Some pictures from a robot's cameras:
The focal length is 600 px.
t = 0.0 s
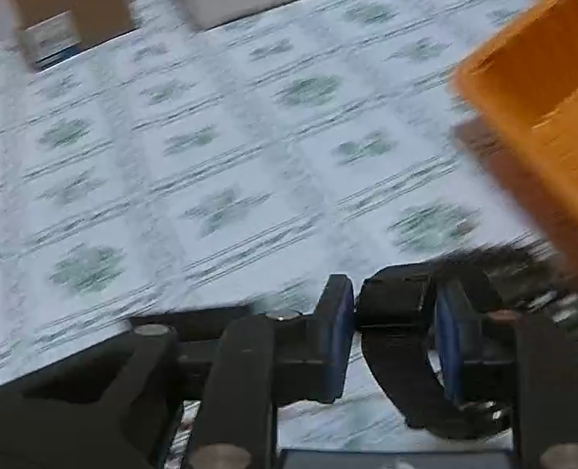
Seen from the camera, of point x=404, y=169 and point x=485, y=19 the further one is point x=485, y=19.
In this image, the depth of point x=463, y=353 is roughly 95 millimetres.
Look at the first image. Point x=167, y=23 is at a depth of 610 millimetres.
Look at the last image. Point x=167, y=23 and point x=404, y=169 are 361 millimetres apart.
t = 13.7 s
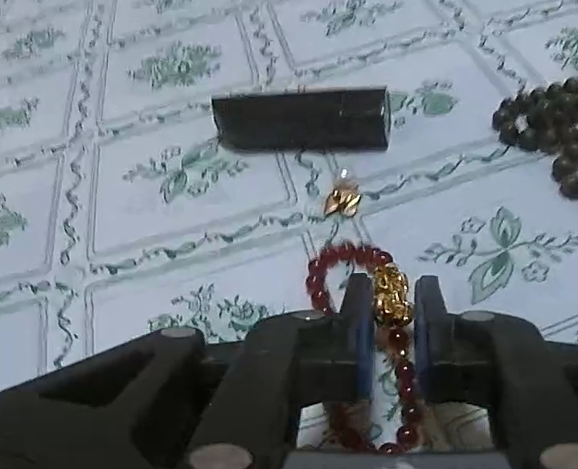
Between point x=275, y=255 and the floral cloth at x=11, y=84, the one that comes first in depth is point x=275, y=255.
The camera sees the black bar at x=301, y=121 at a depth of 236 millimetres.
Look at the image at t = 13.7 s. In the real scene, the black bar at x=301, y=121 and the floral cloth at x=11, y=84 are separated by 207 millimetres, point to point.
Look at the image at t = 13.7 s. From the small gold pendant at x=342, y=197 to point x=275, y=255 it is 34 millimetres.
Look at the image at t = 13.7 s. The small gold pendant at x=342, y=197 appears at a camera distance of 219 millimetres.
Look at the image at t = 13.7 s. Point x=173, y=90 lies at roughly 291 millimetres from the camera.
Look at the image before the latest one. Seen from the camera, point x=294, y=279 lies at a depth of 331 millimetres.
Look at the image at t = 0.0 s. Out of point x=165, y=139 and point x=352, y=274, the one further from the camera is point x=165, y=139.
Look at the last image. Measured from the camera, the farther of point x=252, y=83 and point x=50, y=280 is point x=252, y=83.
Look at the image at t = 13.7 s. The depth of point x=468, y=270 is 188 millimetres.
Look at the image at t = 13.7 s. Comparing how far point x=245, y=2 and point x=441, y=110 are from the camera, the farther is point x=245, y=2.
